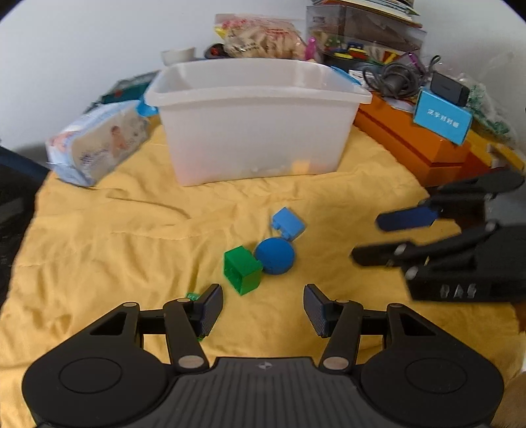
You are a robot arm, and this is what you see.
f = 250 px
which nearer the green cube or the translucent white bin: the green cube
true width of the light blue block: 3 cm
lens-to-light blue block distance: 26 cm
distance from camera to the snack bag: 48 cm
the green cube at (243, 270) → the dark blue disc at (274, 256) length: 5 cm
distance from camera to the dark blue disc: 24 cm
